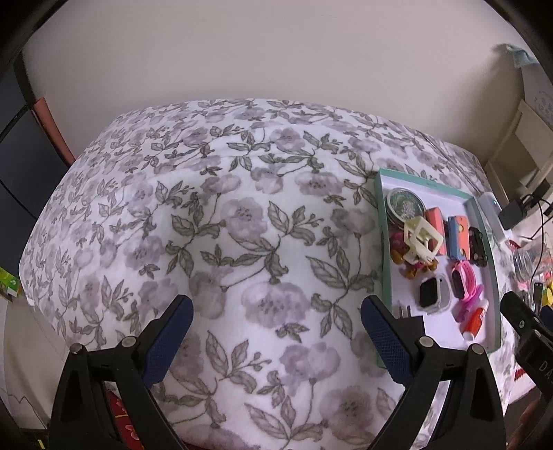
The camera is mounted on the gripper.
1. How far away does the tray sit from the point where this was shot in centimeters? Tell me briefly. If something is missing from the image, reply "can't see it".
Looks like 23.5 centimetres.
